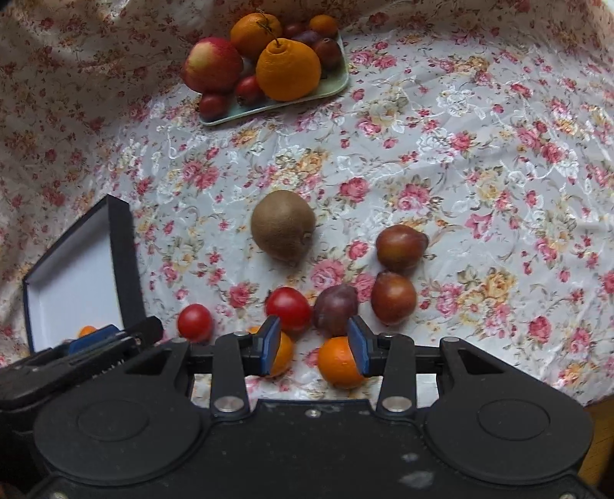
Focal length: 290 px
The mandarin at column 339, row 363 lies at a distance from the point at column 224, row 142 of about 253 millimetres.
Measured in 3D, the distance from the point at column 481, row 321 to the point at column 423, row 283 is 59 millimetres.
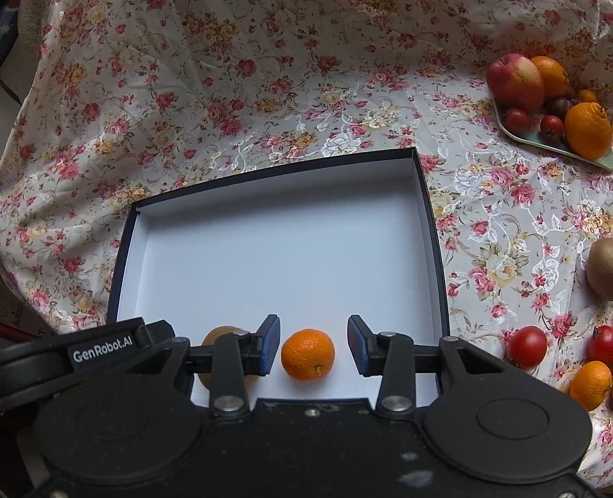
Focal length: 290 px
The box at column 429, row 230 lies at a distance from the desk at column 498, row 230 of about 83 millimetres.
Measured in 3D, the distance from the point at column 99, row 271 to the point at column 217, row 149 is 234 millimetres.
